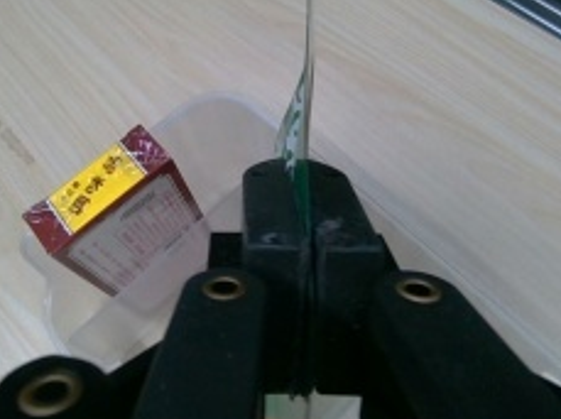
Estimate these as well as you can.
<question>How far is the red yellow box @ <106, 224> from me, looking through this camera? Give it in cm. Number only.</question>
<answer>20.8</answer>
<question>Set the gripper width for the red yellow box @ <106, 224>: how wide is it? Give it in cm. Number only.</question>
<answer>5.8</answer>
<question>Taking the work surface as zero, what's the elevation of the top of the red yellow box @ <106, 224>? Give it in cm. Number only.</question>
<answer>12.6</answer>
